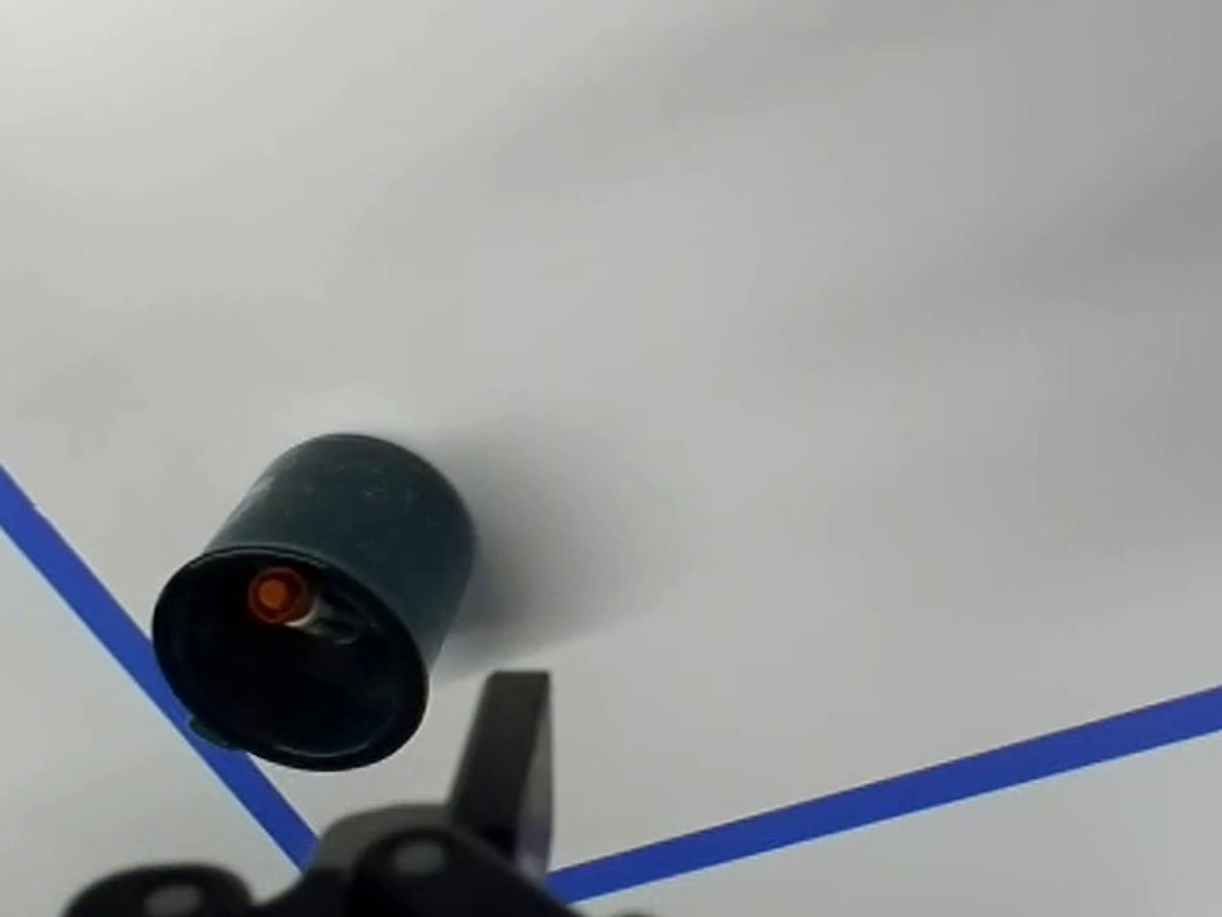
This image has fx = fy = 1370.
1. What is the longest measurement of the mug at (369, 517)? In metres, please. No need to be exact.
0.13 m
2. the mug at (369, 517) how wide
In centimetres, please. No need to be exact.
9 cm
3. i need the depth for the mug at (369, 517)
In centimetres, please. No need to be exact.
51 cm
